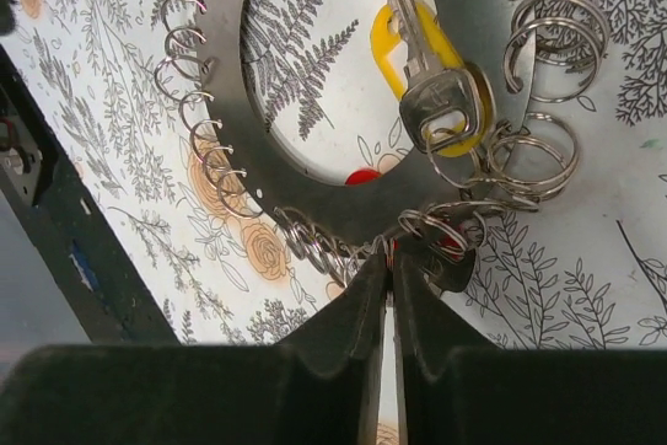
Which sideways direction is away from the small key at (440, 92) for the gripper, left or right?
left

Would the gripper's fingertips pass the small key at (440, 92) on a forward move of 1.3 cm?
no

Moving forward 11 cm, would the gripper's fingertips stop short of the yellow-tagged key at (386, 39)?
no

